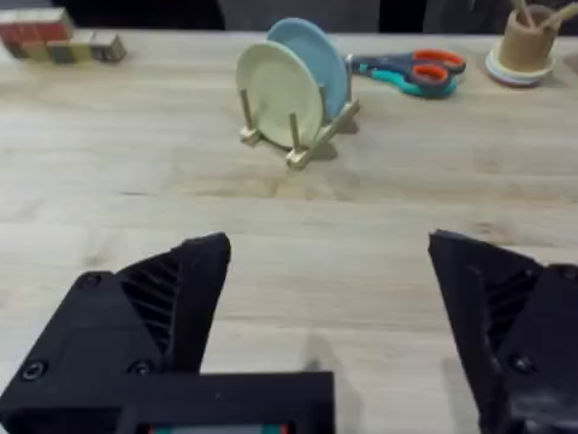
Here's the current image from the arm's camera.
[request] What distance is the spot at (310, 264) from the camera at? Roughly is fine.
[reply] about 16 inches
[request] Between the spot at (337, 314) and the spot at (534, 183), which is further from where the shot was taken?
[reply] the spot at (534, 183)
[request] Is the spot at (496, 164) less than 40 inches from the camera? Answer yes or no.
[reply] yes
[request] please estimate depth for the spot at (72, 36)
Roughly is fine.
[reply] about 24 inches
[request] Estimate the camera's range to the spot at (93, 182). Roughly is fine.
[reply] about 20 inches
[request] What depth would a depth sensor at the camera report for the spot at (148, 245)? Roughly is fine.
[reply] about 17 inches
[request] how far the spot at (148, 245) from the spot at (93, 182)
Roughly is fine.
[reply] about 5 inches
